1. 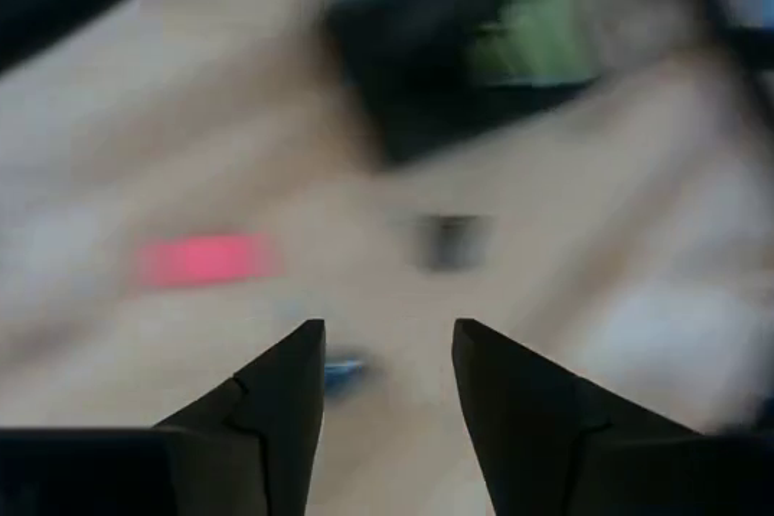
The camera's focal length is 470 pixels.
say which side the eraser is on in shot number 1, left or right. left
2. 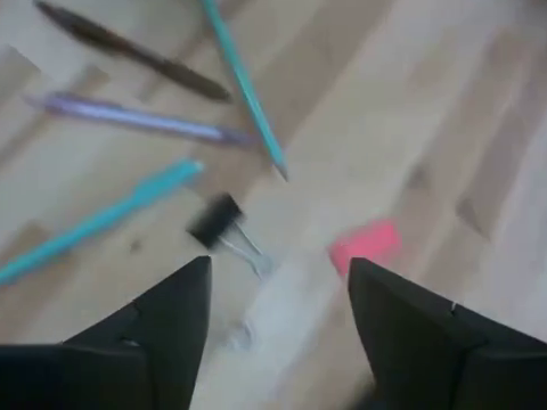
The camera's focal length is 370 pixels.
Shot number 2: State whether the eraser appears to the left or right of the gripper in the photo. right
